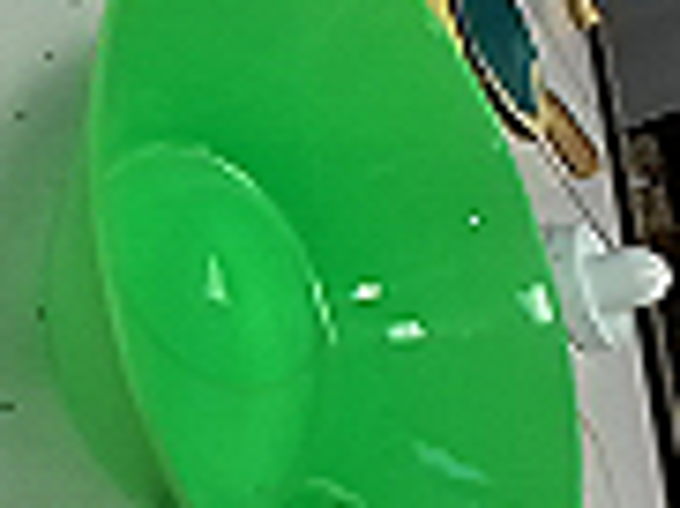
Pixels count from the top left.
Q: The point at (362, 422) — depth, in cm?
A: 23.3 cm, roughly.
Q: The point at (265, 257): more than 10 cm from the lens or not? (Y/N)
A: Y
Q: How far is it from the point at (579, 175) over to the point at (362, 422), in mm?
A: They're about 494 mm apart.
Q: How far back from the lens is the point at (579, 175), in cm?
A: It's roughly 66.2 cm from the lens.
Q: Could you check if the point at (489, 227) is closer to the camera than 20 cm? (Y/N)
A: N
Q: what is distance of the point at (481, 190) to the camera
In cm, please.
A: Its depth is about 24.5 cm.
